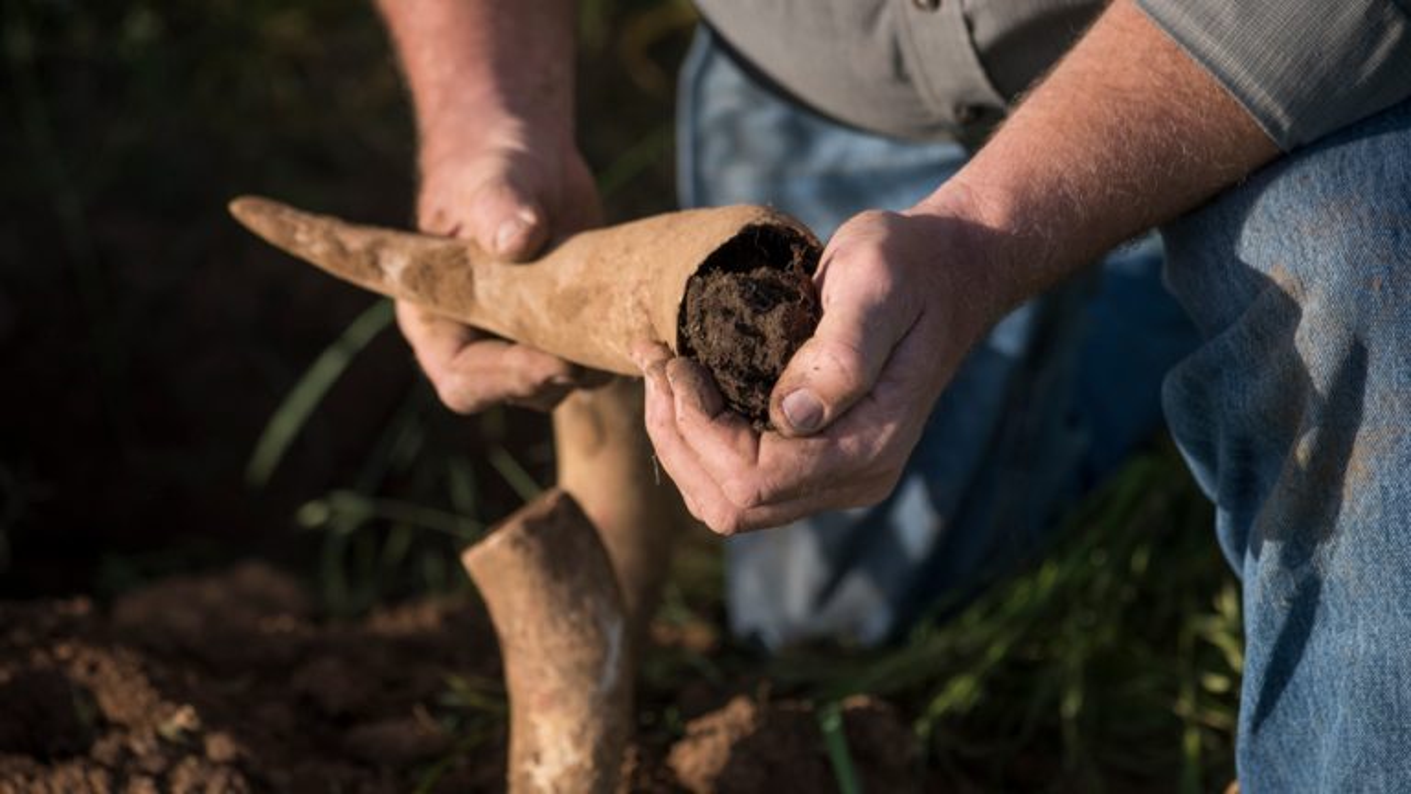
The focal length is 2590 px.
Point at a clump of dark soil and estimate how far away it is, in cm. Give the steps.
Pixel: (752, 317)
Edge pixels: (728, 407), (772, 232)
Apparent size = sqrt((772 - 728)^2 + (407 - 232)^2) = 180 px
True size: about 7.5 cm
Distance from the camera = focal length * true size / apparent size = 2590 * 7.5 / 180 = 107.9 cm
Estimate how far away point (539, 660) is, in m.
1.241
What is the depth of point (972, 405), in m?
1.601
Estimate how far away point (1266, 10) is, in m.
1.117
